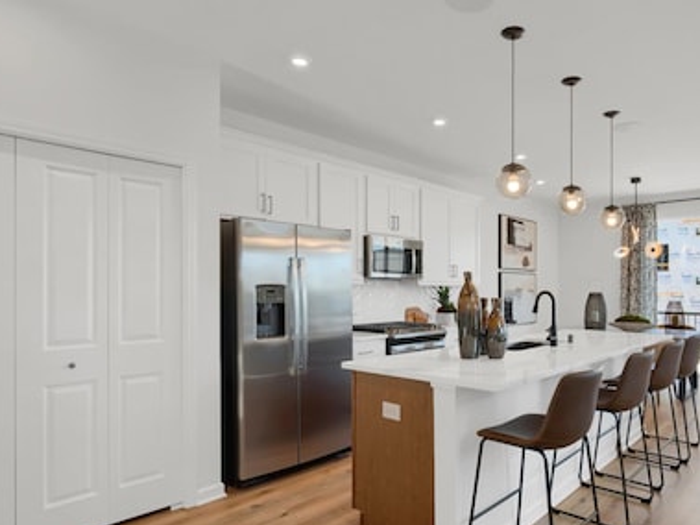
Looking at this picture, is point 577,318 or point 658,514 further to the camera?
point 577,318

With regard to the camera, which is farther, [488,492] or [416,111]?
[416,111]

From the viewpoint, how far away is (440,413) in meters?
2.26

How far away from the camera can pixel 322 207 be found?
441 centimetres

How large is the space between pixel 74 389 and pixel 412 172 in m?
4.05

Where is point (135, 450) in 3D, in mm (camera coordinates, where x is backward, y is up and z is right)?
(-3104, -1057, -1155)

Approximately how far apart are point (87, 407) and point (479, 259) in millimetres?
4375

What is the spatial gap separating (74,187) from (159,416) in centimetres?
133

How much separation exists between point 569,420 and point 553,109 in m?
2.73

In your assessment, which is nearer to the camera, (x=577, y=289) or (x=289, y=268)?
(x=289, y=268)

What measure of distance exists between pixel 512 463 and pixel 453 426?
2.05 feet

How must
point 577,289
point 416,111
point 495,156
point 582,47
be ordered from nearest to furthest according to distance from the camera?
1. point 582,47
2. point 416,111
3. point 495,156
4. point 577,289

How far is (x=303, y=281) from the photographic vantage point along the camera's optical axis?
378cm

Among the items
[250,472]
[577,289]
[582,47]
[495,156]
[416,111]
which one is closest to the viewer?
[582,47]

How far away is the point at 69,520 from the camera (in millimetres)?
2882

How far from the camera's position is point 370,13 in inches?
108

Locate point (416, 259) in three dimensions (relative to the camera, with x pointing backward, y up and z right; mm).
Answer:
(-5234, 23, 716)

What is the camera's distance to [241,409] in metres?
3.44

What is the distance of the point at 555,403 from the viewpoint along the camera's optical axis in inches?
75.7

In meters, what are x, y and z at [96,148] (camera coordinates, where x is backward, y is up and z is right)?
(-3.03, 0.58, -1.27)

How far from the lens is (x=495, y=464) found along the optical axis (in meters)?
2.43

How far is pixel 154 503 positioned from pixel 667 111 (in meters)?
4.45

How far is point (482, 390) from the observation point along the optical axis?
217 cm
